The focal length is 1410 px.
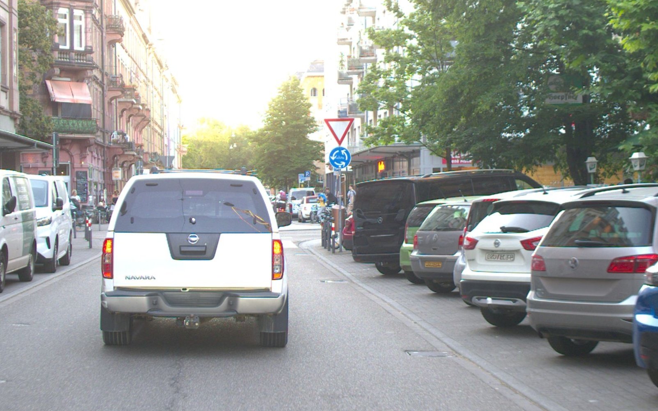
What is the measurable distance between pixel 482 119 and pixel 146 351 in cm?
2766

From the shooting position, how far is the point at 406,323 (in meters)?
17.5

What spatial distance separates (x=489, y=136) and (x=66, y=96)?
37817 millimetres

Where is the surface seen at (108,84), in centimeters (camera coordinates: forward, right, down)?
(7805, -1224, -669)

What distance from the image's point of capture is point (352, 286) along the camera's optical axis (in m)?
24.7

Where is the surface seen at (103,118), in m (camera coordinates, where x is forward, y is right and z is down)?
(71.47, -11.48, -4.38)

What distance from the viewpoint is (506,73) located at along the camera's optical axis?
35.7 m

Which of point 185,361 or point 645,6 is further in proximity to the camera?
point 645,6

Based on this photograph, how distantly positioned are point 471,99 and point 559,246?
2301cm

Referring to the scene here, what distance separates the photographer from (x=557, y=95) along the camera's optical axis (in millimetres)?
34621

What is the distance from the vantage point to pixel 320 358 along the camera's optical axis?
13.7 metres

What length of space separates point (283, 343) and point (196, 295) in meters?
1.30

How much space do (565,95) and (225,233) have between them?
24.5 m

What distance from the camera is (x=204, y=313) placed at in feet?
42.6

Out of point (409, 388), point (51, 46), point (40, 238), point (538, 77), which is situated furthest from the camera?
point (51, 46)

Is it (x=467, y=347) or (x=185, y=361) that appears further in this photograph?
(x=467, y=347)

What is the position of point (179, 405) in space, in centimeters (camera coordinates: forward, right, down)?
(1047, -111, 148)

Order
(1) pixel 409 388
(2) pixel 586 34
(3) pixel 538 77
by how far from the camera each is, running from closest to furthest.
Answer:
(1) pixel 409 388, (2) pixel 586 34, (3) pixel 538 77

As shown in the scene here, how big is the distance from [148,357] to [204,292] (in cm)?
96

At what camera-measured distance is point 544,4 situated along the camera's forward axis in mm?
35351

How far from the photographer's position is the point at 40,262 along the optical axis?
2409 centimetres

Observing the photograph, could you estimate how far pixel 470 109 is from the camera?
3693 cm

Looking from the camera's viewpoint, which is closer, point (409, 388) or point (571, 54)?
point (409, 388)
